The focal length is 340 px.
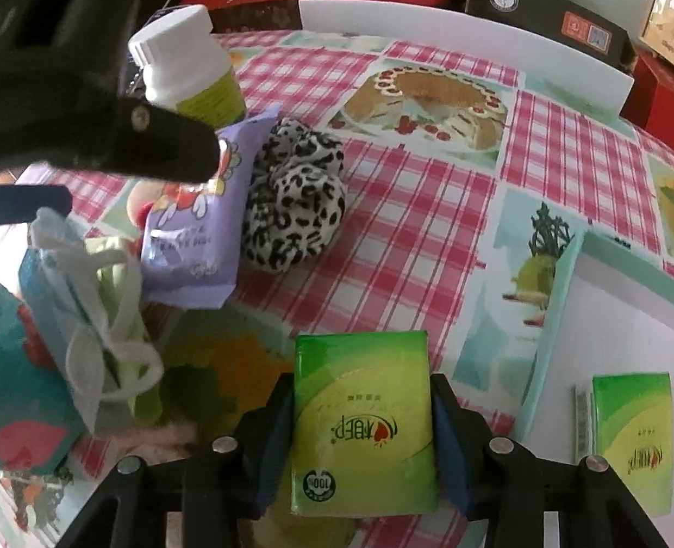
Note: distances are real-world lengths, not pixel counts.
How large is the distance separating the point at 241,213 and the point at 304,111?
0.140m

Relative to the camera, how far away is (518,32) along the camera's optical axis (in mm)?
240

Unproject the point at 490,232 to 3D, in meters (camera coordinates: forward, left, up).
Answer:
(0.156, -0.077, 0.022)

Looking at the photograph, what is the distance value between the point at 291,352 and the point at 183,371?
0.169ft

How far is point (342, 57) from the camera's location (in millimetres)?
259

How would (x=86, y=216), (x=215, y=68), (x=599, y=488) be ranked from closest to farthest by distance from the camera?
(x=599, y=488) < (x=215, y=68) < (x=86, y=216)

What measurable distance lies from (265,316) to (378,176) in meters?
0.099

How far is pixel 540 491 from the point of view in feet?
0.169

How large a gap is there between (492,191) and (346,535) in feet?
0.596

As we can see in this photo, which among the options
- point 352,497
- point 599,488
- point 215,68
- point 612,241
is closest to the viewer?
point 599,488

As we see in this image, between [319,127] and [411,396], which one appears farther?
[319,127]

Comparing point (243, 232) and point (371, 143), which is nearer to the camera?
point (243, 232)

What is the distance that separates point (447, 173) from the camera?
0.178 metres

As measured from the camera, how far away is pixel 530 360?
121mm

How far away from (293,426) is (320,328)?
0.048 meters

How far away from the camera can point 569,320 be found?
12.5 centimetres

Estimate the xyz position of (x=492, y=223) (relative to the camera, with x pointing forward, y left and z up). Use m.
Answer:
(0.159, -0.080, 0.027)

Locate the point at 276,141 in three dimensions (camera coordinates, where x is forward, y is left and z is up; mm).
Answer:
(148, 29, 63)

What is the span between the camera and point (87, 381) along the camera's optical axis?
87 mm

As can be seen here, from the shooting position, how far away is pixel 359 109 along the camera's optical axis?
217 mm

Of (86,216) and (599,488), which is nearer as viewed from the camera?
(599,488)

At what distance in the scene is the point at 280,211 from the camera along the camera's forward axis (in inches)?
5.09

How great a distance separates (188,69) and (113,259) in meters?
0.123
